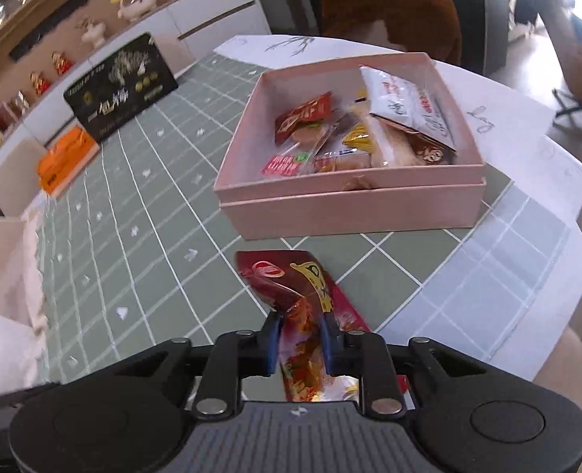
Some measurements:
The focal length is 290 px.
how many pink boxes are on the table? There is one pink box.
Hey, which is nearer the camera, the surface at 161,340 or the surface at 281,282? The surface at 281,282 is nearer the lens.
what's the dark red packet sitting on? the green-grey checked cloth
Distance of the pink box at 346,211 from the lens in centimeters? It's 21.6 centimetres away.
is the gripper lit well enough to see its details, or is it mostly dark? mostly dark
